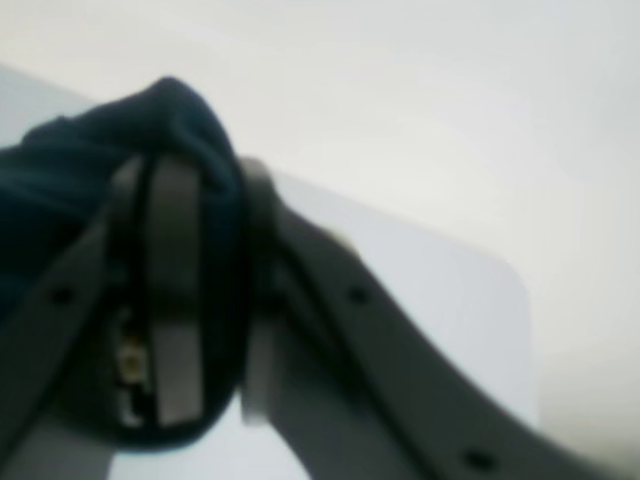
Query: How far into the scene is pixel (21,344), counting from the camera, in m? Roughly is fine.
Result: 0.07 m or so.
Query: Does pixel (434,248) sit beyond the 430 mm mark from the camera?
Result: yes
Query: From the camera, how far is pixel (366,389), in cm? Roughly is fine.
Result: Depth: 7 cm.
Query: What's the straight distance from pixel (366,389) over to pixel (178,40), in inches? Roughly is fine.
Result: About 19 in.
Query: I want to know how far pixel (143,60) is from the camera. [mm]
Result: 525 mm, roughly.
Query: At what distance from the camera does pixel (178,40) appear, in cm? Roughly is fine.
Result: Maybe 51 cm.
